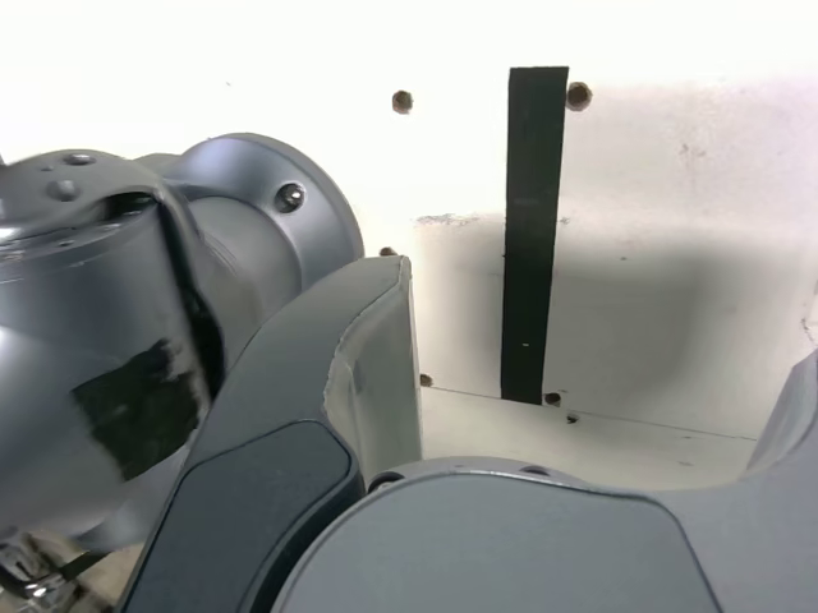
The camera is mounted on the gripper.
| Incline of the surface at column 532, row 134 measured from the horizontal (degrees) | 1 |
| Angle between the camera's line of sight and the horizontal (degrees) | 55 |
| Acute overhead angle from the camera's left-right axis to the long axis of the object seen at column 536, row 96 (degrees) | 86 |
